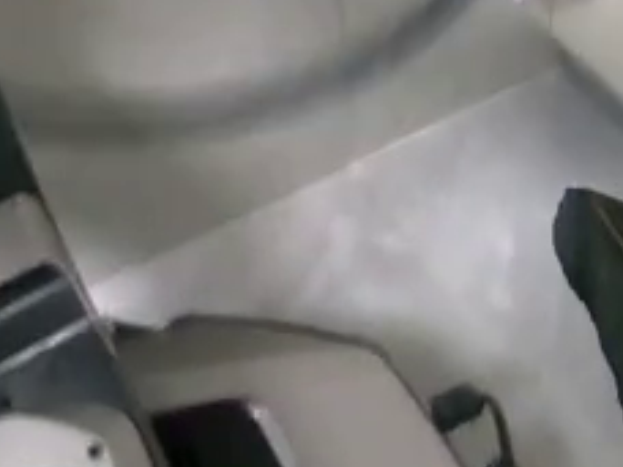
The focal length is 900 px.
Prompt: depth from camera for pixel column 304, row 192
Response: 101 cm.

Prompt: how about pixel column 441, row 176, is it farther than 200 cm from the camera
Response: No.

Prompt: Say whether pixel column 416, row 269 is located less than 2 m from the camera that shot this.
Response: Yes.

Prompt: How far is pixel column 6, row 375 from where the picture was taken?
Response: 41 cm.

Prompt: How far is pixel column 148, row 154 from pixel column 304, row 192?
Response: 22 cm.

